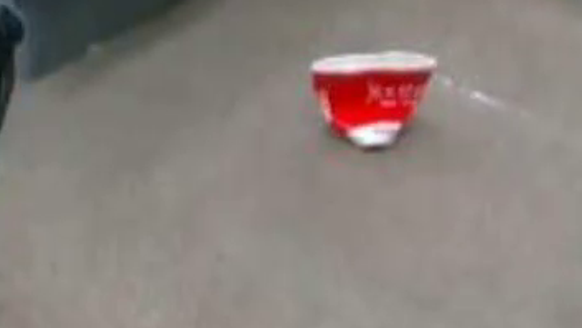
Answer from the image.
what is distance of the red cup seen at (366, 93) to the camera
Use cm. 101.7 centimeters, roughly.
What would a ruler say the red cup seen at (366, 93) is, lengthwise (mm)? Roughly 128 millimeters.
